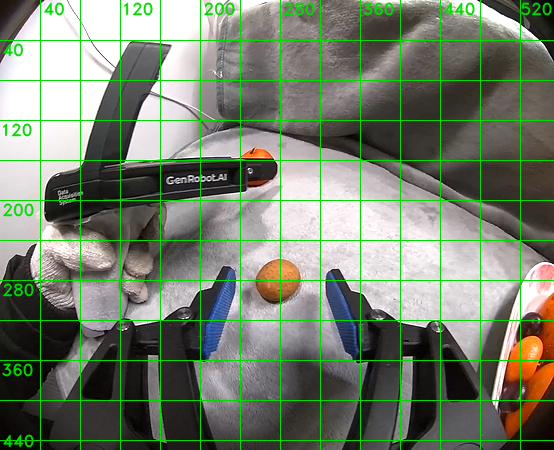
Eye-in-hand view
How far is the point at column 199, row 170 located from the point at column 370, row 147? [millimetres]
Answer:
~192 millimeters
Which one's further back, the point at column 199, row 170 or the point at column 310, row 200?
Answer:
the point at column 310, row 200
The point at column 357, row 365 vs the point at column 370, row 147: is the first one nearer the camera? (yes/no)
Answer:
yes
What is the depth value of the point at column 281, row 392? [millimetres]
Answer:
~96 millimeters
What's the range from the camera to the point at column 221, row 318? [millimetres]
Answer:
~90 millimeters
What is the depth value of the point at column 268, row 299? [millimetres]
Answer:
~134 millimeters
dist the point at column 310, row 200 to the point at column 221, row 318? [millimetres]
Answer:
~132 millimeters
